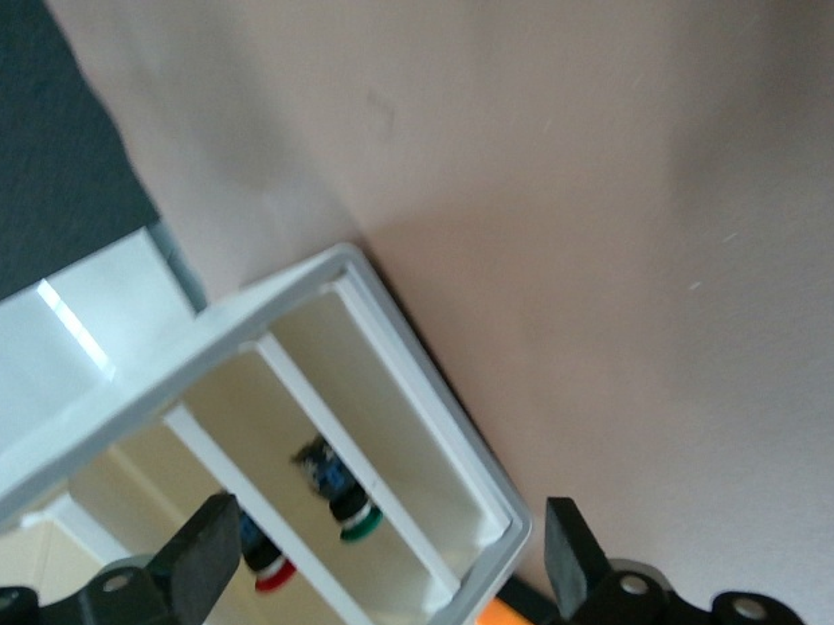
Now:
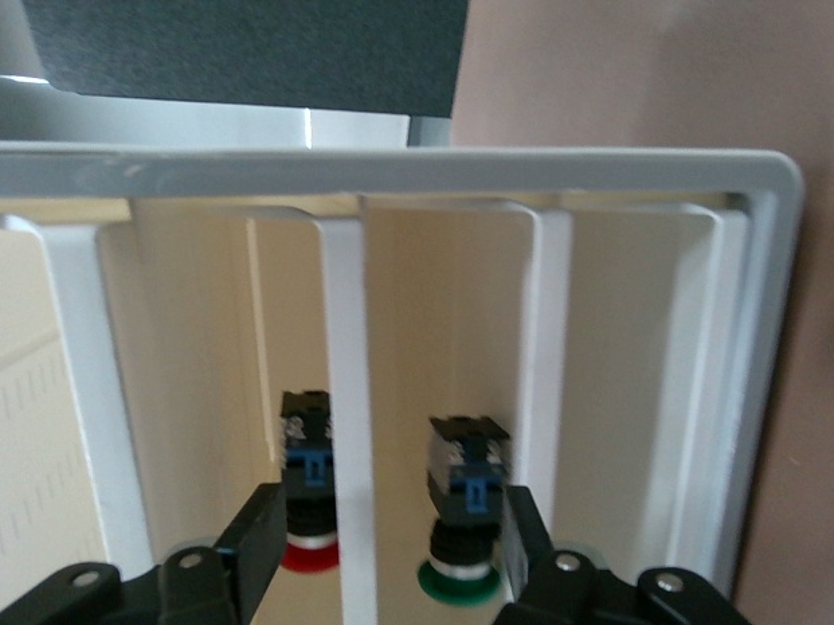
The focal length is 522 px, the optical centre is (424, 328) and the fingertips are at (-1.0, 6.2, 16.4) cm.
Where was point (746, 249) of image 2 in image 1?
[358, 290]
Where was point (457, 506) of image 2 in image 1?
[330, 489]
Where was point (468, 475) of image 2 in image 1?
[324, 470]
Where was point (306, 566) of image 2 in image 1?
[279, 582]
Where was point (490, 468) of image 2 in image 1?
[332, 459]
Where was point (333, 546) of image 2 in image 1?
[285, 560]
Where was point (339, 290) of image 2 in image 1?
[193, 439]
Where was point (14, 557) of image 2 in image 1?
out of view
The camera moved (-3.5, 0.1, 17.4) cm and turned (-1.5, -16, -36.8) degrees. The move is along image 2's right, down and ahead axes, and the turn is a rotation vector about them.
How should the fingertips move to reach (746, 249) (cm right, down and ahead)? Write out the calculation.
Match in image 1: (358, 290)
Lens distortion: small
Corrected for the turn = (358, 290) rotated by (1.5, 16, 36.8) degrees = (536, 290)
Shift in x = 536 - 746 = -210 px
Pixels from centre = 536 - 424 = 112 px
Depth = (focal length · move right - pixels from centre · move ahead) / shift = (522 · (-3.5) - 112 · 17.4) / (-210) = (-1827 - 1948.8) / (-210) = -3775.8 / (-210) = 18.0 cm
Right of the camera = (x - centre x) · depth / focal length = (746 - 424) · 18.0 / 522 = 11.1 cm
Down from the camera = (y - centre y) · depth / focal length = (249 - 328) · 18.0 / 522 = -2.7 cm
Offset = (right, down, depth) - fingertips = (11.1, -2.7, 18.0) - (-1.0, 6.2, 16.4) = (12.1, -8.9, 1.6) cm
Is that point where the fingertips would close? no
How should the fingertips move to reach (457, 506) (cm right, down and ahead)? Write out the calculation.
Match in image 1: (330, 489)
Lens distortion: small
Corrected for the turn = (330, 489) rotated by (1.5, 16, 36.8) degrees = (397, 429)
Shift in y = 429 - 506 = -77 px
Pixels from centre = 429 - 328 = 101 px
Depth = (focal length · move down - pixels from centre · move ahead) / shift = (522 · 0.1 - 101 · 17.4) / (-77) = (52.2 - 1757.4) / (-77) = -1705.2 / (-77) = 22.1 cm
Right of the camera = (x - centre x) · depth / focal length = (457 - 424) · 22.1 / 522 = 1.4 cm
Down from the camera = (y - centre y) · depth / focal length = (506 - 328) · 22.1 / 522 = 7.5 cm
Offset = (right, down, depth) - fingertips = (1.4, 7.5, 22.1) - (-1.0, 6.2, 16.4) = (2.4, 1.3, 5.7) cm
Is that point where the fingertips would close? no
